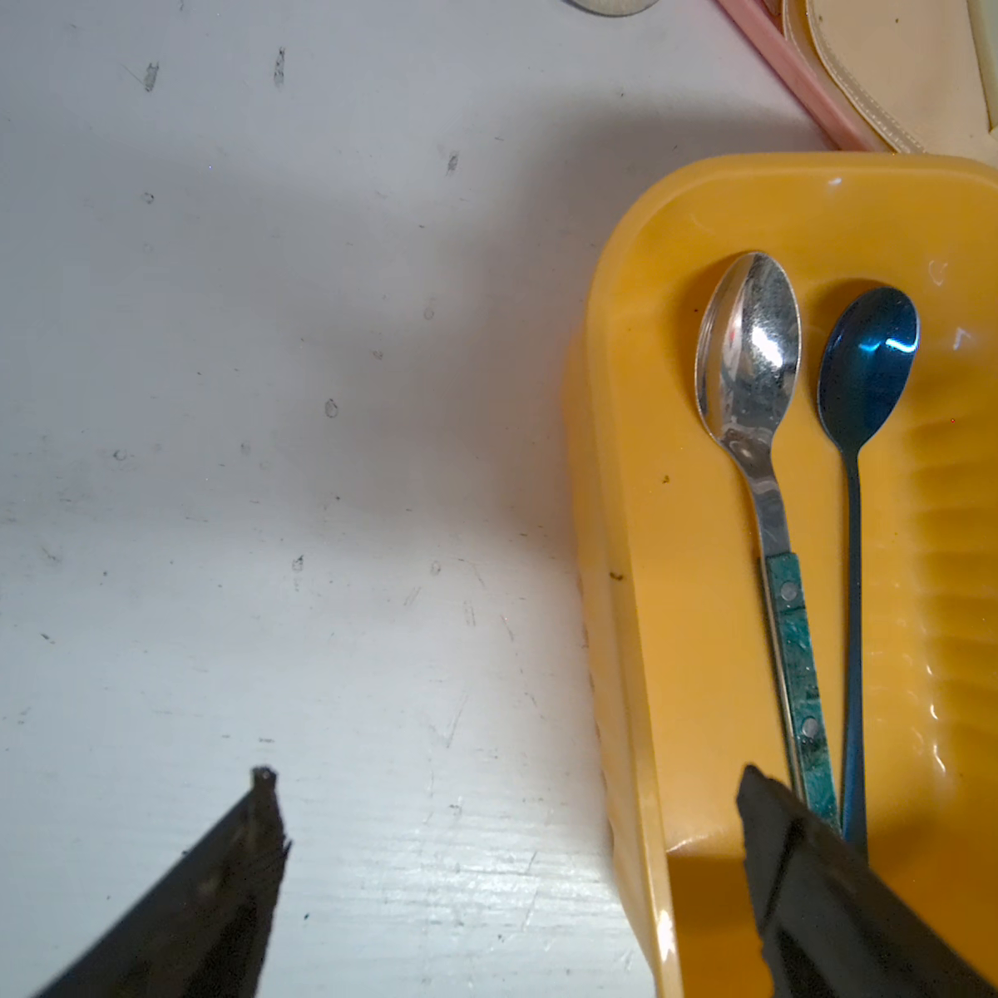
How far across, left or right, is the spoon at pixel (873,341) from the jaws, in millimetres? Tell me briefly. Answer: 132 mm to the right, approximately.
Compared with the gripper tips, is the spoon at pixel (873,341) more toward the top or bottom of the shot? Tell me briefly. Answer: The spoon at pixel (873,341) is nearer the top of the shot than the gripper tips.
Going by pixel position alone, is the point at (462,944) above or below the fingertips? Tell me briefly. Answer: In the 2D image, the point at (462,944) is below the fingertips.
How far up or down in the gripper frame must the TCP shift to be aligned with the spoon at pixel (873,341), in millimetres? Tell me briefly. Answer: Around 41 mm up, I think.
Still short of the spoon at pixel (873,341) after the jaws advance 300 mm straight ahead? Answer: No.
